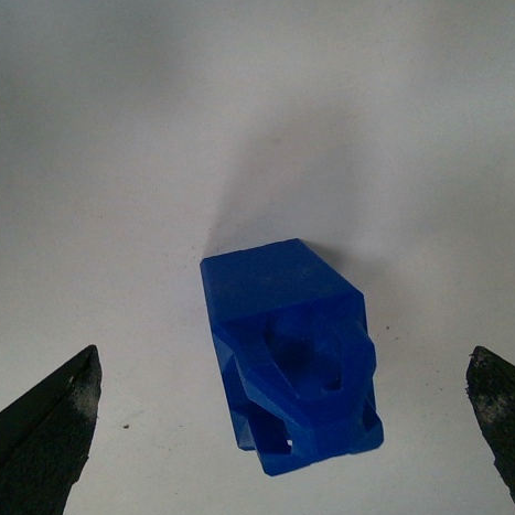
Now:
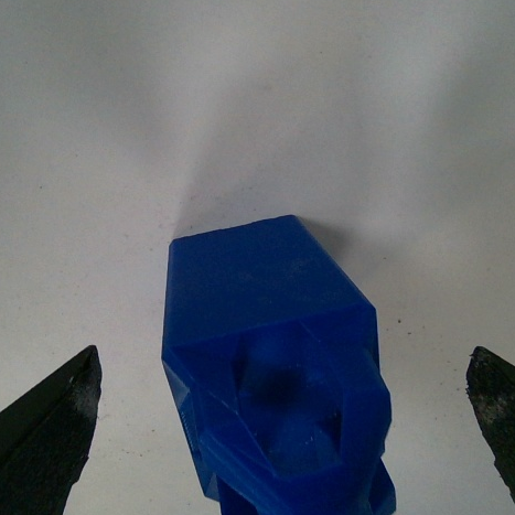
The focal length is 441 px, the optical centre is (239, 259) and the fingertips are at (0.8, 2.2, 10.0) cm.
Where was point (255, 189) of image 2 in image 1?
[268, 218]
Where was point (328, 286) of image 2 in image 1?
[329, 281]
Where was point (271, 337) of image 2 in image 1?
[290, 316]
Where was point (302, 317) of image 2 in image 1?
[312, 300]
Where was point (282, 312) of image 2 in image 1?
[297, 299]
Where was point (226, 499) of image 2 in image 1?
[259, 429]
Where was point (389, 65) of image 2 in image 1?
[372, 122]
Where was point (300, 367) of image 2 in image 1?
[310, 339]
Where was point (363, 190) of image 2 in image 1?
[354, 218]
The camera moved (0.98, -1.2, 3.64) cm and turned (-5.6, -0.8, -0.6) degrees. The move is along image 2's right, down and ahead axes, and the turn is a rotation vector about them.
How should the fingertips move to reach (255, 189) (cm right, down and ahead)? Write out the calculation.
In image 1: (268, 218)
Lens distortion: small
With the camera's turn undone = (268, 218) rotated by (5.6, 0.8, 0.6) degrees = (275, 174)
Parallax in x = 275 - 255 = 20 px
Pixels from centre = 275 - 239 = 36 px
Depth = (focal length · move right - pixels from centre · move ahead) / parallax = (441 · 0.98 - 36 · 3.64) / 20 = (432.18 - 131.04) / 20 = 301.14 / 20 = 15.1 cm
Right of the camera = (x - centre x) · depth / focal length = (255 - 239) · 15.1 / 441 = 0.5 cm
Down from the camera = (y - centre y) · depth / focal length = (189 - 259) · 15.1 / 441 = -2.4 cm
From the fingertips = (right, down, depth) - fingertips = (0.5, -2.4, 15.1) - (0.8, 2.2, 10.0) = (-0.3, -4.6, 5.1) cm
Is that point where the fingertips would close? no
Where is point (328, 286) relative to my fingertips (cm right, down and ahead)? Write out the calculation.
In image 1: (329, 281)
Lens distortion: small
With the camera's turn undone = (329, 281) rotated by (5.6, 0.8, 0.6) degrees = (335, 239)
Parallax in y = 239 - 286 = -47 px
Pixels from centre = 239 - 259 = -20 px
Depth = (focal length · move down - pixels from centre · move ahead) / parallax = (441 · (-1.2) - (-20) · 3.64) / (-47) = (-529.2 - (-72.8)) / (-47) = -456.4 / (-47) = 9.7 cm
Right of the camera = (x - centre x) · depth / focal length = (328 - 239) · 9.7 / 441 = 2.0 cm
Down from the camera = (y - centre y) · depth / focal length = (286 - 259) · 9.7 / 441 = 0.6 cm
From the fingertips = (right, down, depth) - fingertips = (2.0, 0.6, 9.7) - (0.8, 2.2, 10.0) = (1.2, -1.6, -0.3) cm
Is that point where the fingertips would close? maybe
